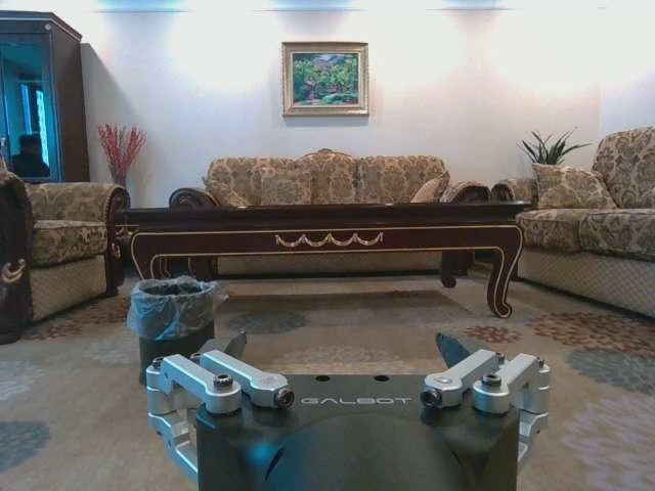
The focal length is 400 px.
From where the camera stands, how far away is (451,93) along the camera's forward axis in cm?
369.7

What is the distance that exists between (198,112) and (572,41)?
3.528 m

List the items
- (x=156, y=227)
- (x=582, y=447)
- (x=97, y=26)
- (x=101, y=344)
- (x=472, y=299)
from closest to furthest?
(x=582, y=447), (x=101, y=344), (x=156, y=227), (x=472, y=299), (x=97, y=26)

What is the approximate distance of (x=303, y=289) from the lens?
2486 millimetres

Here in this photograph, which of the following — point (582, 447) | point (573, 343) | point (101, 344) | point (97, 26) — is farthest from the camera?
point (97, 26)

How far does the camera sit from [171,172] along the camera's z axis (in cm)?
367.8

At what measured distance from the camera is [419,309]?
1.928 metres

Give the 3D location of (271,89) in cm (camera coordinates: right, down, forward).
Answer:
(-46.0, -144.9, 364.5)

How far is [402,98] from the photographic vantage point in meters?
3.689

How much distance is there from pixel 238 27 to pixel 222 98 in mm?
652

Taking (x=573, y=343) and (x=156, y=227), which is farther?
(x=156, y=227)

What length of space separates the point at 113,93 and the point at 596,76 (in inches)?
176.01

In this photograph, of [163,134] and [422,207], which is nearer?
[422,207]

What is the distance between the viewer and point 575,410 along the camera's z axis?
36.90 inches

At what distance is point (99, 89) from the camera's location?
3593mm

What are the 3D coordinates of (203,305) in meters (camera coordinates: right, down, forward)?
(-0.344, 0.165, 1.157)

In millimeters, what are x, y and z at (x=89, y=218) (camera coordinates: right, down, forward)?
(-1287, -165, 2205)

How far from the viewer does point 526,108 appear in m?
3.731

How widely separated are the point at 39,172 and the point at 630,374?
4021 mm

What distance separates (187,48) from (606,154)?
3422mm

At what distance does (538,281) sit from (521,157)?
190.2cm

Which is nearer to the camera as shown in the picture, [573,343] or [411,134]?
[573,343]

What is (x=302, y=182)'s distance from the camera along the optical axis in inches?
130.85
